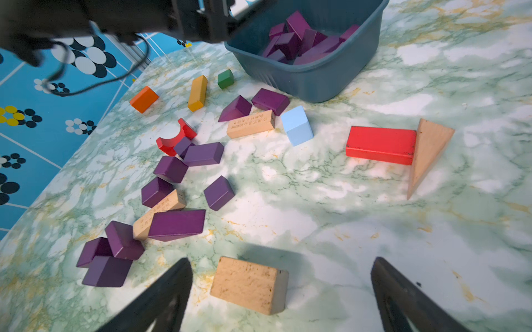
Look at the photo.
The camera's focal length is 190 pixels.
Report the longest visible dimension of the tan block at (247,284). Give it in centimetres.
6.4 cm
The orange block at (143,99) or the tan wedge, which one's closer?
the tan wedge
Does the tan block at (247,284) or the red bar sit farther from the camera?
the red bar
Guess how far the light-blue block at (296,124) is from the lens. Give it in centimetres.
21.8 cm
